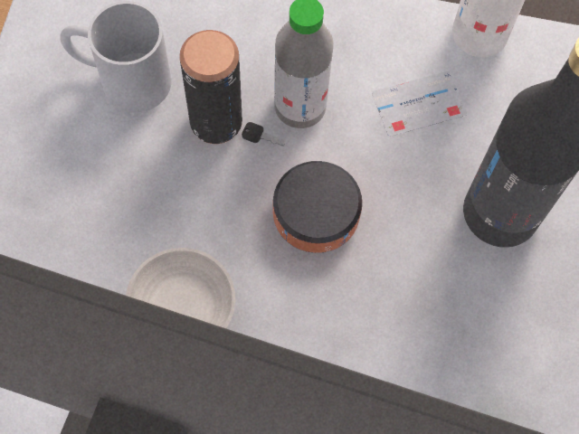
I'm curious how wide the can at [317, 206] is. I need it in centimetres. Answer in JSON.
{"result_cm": 8}

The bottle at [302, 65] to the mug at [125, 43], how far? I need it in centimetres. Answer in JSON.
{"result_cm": 22}

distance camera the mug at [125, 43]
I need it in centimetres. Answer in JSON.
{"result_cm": 100}

